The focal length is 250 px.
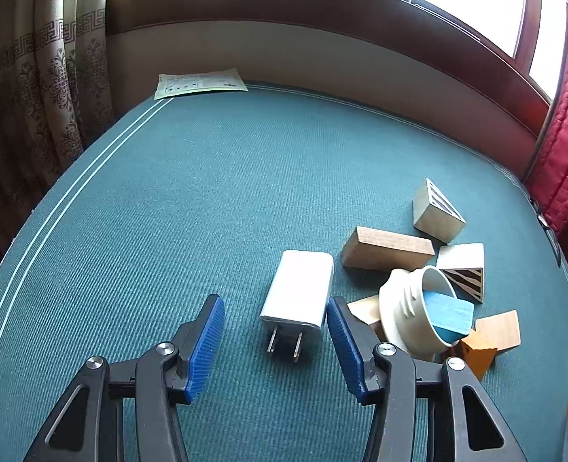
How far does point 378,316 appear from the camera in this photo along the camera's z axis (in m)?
0.121

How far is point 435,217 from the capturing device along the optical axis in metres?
0.184

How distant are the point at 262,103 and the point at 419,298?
1.033 feet

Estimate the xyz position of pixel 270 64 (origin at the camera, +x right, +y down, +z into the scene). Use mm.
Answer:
(-21, -309, 387)

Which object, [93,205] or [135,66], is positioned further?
[135,66]

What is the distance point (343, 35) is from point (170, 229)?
0.434 metres

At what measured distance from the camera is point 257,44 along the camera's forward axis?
361 mm

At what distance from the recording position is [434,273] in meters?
0.130

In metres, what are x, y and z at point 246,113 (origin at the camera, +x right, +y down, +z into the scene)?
(-0.046, -0.148, 0.288)

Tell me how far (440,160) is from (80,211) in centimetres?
43.8

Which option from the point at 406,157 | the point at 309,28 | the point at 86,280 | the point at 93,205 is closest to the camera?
the point at 86,280

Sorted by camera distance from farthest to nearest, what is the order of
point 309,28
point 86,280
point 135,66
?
point 135,66 → point 309,28 → point 86,280

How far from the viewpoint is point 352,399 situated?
106mm

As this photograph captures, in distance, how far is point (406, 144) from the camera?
0.313m

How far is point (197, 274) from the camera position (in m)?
0.141

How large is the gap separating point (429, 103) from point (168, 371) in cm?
55.7

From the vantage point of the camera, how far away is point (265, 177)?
0.687 ft

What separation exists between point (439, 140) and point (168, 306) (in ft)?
1.550

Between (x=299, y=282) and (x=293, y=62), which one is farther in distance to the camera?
(x=293, y=62)

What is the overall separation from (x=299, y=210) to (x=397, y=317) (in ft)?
0.349

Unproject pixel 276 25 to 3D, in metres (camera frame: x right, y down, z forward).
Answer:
(-0.008, -0.368, 0.334)

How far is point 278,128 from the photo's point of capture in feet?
0.891

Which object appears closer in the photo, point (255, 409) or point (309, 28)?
point (255, 409)
